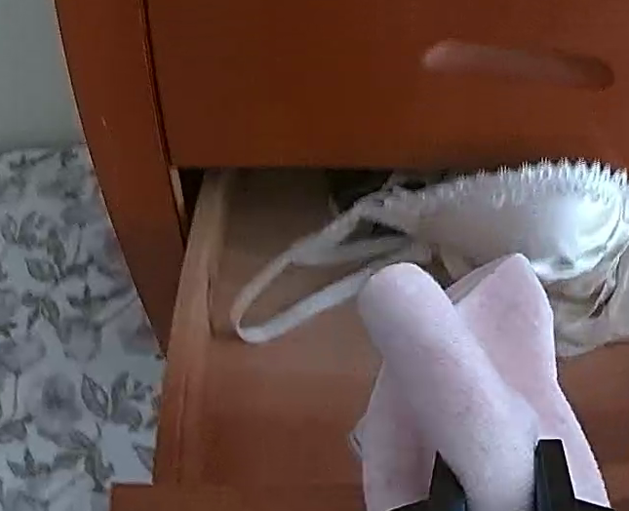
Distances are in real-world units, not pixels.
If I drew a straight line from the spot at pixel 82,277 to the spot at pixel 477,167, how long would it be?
18.9 inches.
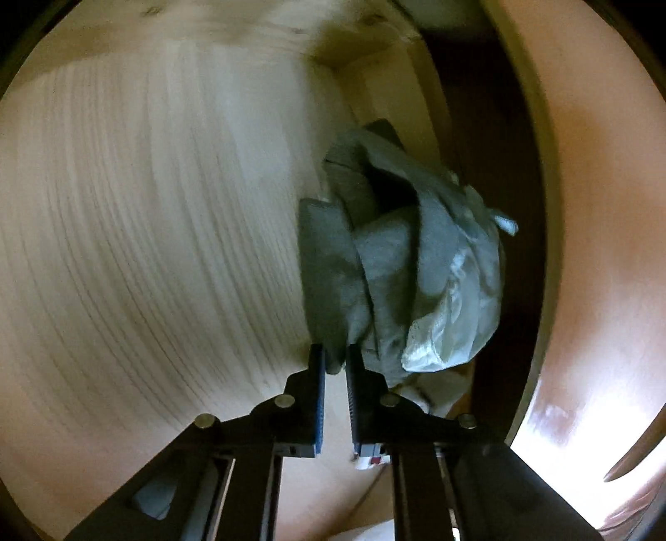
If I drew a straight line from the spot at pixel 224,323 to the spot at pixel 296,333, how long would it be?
1.7 inches.
